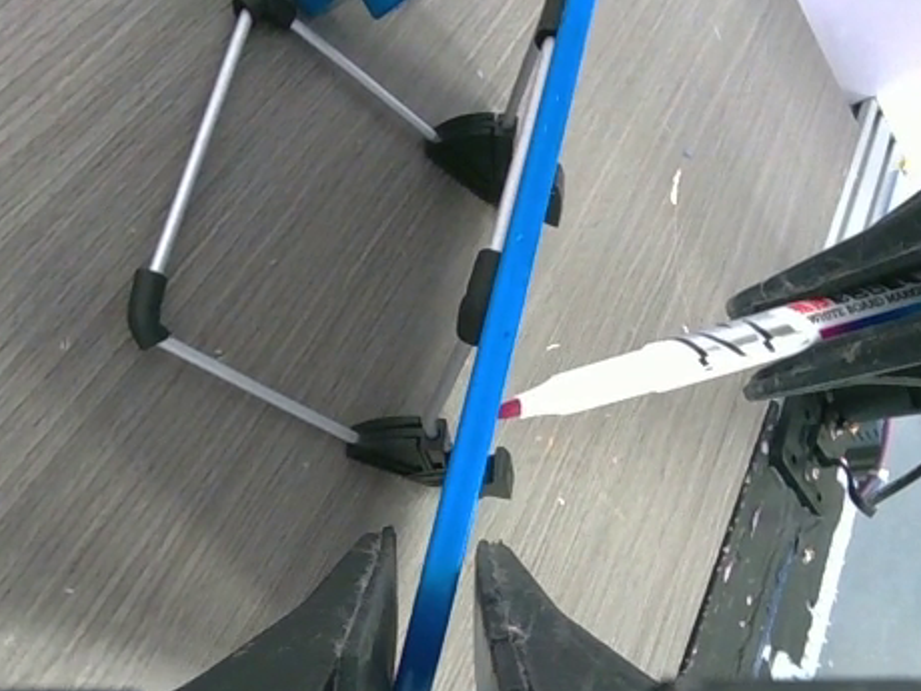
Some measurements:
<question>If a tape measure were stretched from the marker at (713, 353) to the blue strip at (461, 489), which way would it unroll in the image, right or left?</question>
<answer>left</answer>
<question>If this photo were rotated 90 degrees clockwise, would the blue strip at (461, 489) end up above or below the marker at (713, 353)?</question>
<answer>above</answer>
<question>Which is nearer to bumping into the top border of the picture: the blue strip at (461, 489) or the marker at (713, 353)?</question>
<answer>the marker</answer>
